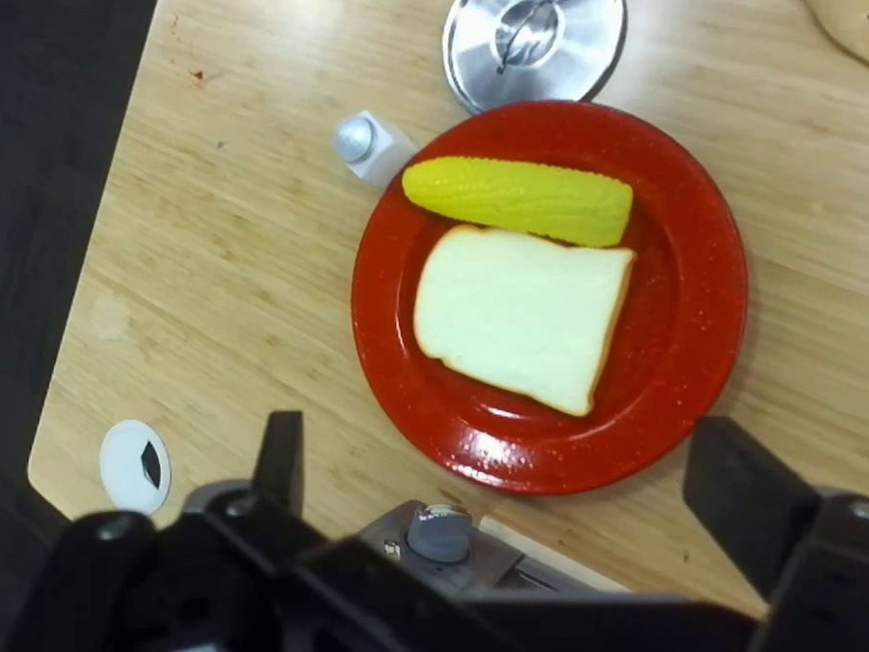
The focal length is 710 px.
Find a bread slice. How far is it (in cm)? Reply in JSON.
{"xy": [521, 296], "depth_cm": 46.5}
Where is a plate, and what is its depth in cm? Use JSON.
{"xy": [499, 438], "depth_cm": 48.5}
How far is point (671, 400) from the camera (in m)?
0.431
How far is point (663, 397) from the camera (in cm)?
43.3
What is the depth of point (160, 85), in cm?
64.1
